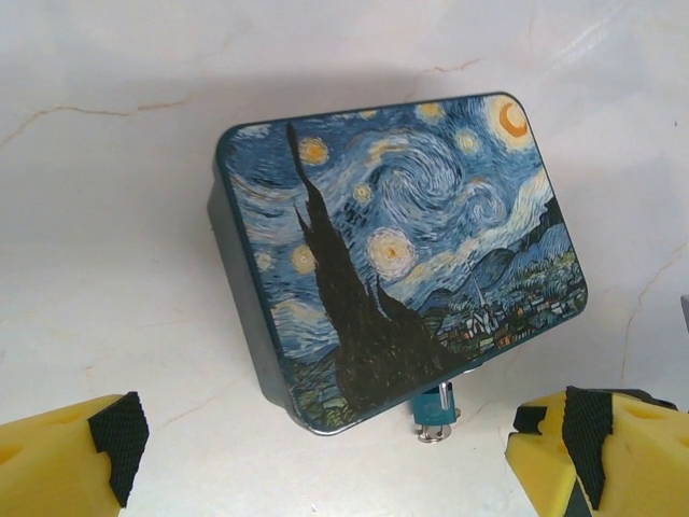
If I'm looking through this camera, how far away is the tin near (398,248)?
Roughly 7.6 inches from the viewpoint.
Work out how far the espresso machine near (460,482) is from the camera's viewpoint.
I'd need a view that shows the espresso machine, and this one doesn't.
